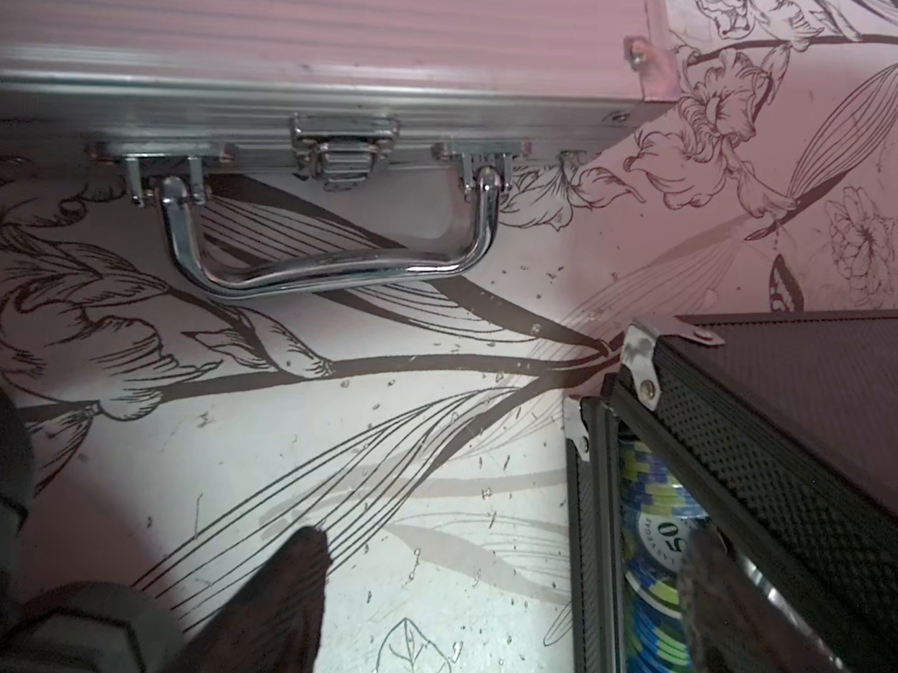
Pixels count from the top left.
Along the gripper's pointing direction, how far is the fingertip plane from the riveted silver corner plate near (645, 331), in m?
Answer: 0.065 meters
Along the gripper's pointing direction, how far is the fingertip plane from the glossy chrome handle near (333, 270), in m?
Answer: 0.086 meters
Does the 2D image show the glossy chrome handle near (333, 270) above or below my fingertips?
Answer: above
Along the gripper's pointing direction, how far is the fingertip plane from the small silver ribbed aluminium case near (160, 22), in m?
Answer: 0.054 meters
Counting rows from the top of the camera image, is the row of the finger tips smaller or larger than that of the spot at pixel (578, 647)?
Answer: smaller
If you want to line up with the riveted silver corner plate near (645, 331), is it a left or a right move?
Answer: right
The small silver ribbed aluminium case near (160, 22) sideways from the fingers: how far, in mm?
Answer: left: 74 millimeters
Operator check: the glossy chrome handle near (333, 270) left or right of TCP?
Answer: left
